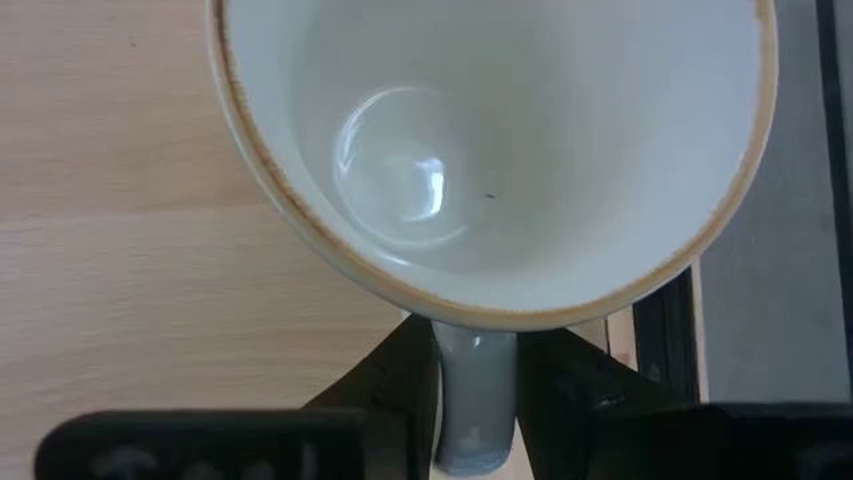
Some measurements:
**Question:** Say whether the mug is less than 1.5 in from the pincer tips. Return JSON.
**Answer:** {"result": false}

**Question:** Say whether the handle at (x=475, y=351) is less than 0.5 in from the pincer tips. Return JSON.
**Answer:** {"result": false}

